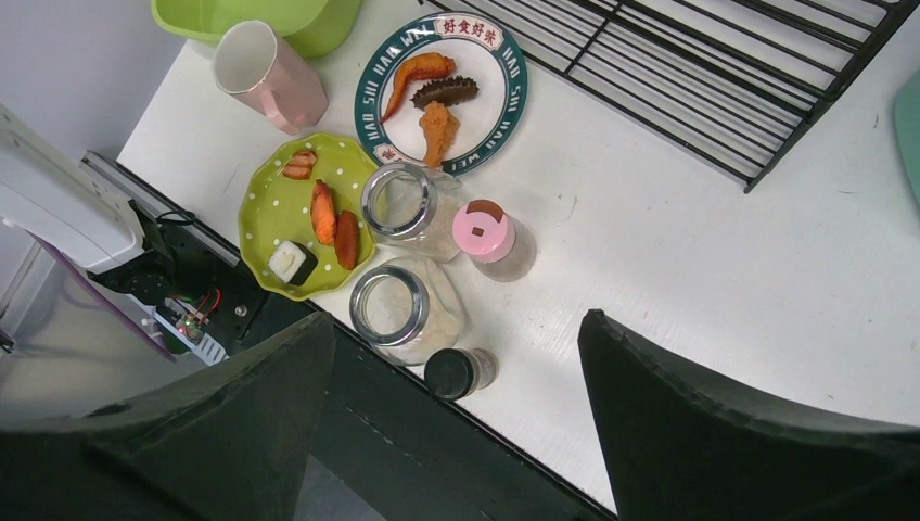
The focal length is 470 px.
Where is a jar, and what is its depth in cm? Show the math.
Pixel: (413, 198)
Endpoints: (404, 246), (425, 167)
Span in the image = √((425 − 404)² + (246 − 167)²) = 82 px
Real span ≈ 7.1 cm
Depth = focal length × real span / span in the image = 470 × 7.1 / 82 = 40.7 cm
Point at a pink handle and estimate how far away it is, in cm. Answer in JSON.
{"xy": [266, 97], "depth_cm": 47.9}
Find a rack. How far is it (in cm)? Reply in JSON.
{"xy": [726, 71], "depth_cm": 44.7}
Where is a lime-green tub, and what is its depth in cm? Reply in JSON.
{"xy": [315, 22], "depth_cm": 51.2}
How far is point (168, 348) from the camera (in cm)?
55.7
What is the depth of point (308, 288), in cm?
52.7
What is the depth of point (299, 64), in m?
0.516
